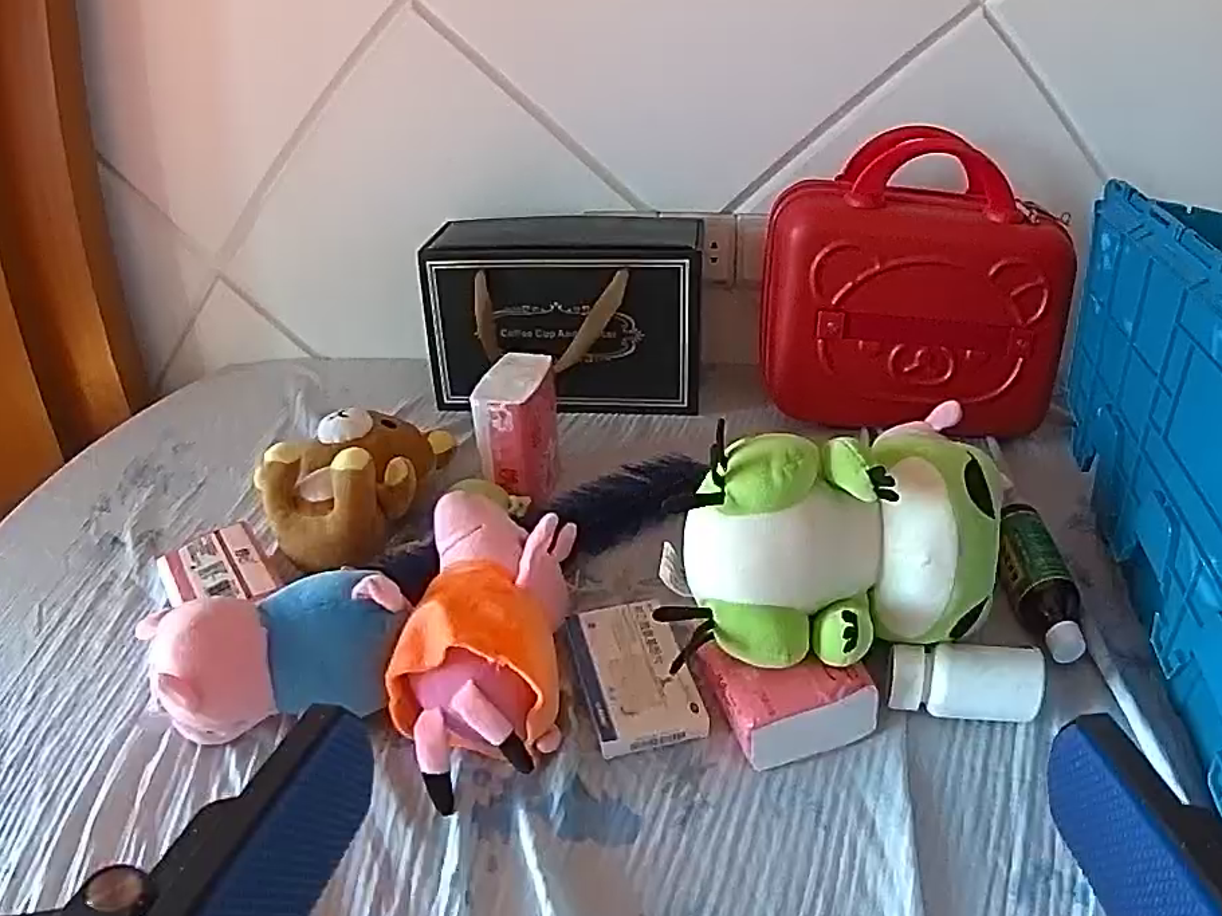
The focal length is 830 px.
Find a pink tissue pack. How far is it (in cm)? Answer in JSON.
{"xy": [788, 712], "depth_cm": 46.7}
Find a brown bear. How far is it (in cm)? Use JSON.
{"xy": [345, 484], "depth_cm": 55.2}
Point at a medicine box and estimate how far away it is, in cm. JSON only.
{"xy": [640, 679], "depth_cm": 52.1}
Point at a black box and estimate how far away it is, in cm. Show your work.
Position in the image: (566, 310)
Opposite edges: (421, 310), (699, 317)
Size in pixels = √((699 - 421)² + (317 - 310)²) = 278 px
True size ≈ 27.4 cm
Depth = focal length · true size / size in pixels = 830 · 27.4 / 278 = 81.8 cm
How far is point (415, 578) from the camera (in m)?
0.529
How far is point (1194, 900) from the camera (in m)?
0.066
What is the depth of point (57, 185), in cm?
70.7
